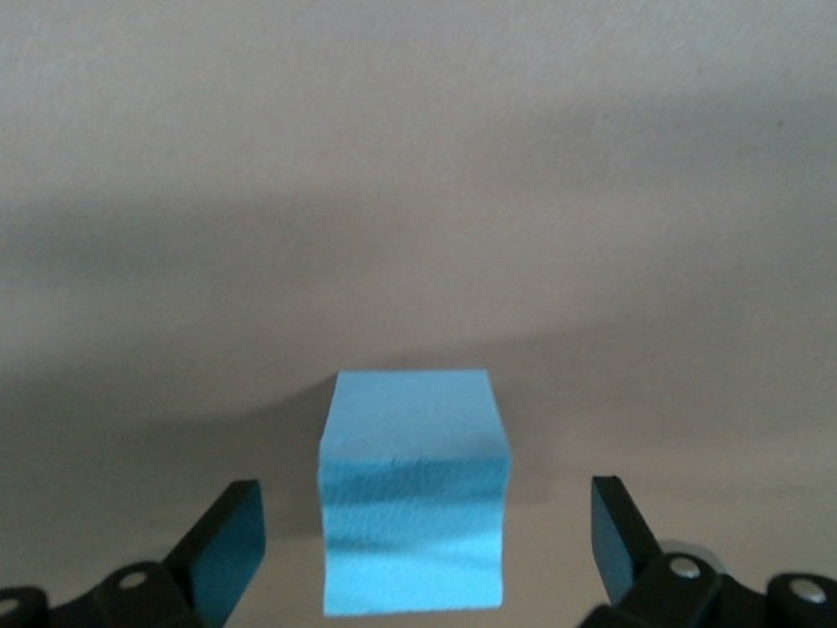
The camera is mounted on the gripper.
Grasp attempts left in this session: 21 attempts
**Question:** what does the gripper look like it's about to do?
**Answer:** Pick up a block

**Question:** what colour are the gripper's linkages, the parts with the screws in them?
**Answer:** Black

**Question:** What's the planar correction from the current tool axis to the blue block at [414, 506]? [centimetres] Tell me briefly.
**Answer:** 0.4cm left and 0.8cm down.

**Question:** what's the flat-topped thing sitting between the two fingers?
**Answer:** It's a plain light blue block with a slightly rough surface.

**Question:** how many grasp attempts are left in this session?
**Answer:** There are 21 attempts left.

